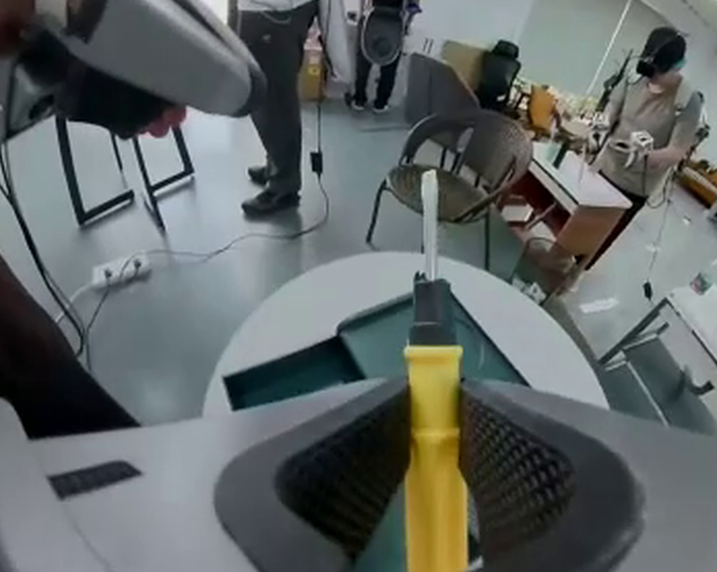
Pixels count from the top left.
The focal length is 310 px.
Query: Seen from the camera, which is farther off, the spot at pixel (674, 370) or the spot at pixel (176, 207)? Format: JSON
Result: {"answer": "spot at pixel (176, 207)"}
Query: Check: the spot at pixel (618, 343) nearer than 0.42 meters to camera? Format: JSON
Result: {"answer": false}
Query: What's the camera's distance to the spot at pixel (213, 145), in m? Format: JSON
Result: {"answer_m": 1.88}
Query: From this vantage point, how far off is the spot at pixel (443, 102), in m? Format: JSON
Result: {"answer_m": 1.19}
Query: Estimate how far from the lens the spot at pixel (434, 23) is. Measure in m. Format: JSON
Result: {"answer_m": 2.60}
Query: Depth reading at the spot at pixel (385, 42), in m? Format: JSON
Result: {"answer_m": 2.04}
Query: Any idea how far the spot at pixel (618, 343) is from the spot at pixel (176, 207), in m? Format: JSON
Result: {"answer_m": 2.12}
